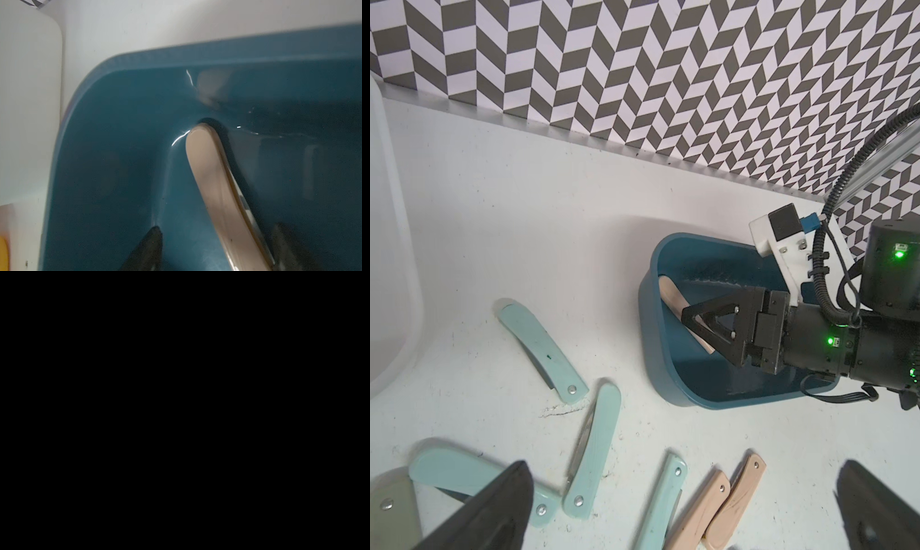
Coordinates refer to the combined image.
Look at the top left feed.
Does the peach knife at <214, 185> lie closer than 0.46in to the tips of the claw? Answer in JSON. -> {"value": false}
